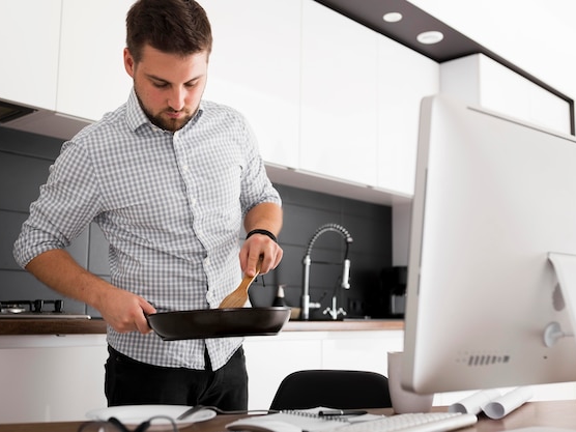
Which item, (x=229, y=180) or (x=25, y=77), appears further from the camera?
(x=25, y=77)

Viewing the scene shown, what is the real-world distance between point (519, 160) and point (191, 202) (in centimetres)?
86

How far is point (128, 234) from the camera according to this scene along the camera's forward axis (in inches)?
66.3

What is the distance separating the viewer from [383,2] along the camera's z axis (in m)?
3.40

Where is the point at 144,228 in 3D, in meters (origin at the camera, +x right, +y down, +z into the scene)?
(-0.33, 0.03, 1.67)

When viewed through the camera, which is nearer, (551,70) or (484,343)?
(484,343)

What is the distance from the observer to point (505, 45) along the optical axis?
4.19 m

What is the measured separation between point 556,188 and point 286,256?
2.55 meters

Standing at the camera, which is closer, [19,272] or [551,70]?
[19,272]

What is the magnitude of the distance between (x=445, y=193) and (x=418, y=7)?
2.74m

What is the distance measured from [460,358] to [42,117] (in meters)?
1.85

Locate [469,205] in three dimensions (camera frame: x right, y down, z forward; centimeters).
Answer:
(24, -1, 95)

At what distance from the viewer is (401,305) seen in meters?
4.04

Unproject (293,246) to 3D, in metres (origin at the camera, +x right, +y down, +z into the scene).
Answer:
(0.03, 0.15, 3.63)

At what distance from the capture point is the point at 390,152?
373 cm

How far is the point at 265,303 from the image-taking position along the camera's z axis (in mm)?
3382

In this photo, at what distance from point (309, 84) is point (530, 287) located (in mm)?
2387

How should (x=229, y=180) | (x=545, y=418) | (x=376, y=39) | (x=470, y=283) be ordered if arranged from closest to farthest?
1. (x=470, y=283)
2. (x=545, y=418)
3. (x=229, y=180)
4. (x=376, y=39)

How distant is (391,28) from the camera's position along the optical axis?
373 centimetres

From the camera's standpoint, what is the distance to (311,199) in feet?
12.3

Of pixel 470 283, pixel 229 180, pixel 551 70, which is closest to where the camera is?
pixel 470 283

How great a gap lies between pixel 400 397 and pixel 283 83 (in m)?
2.10

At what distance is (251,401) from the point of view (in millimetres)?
2570
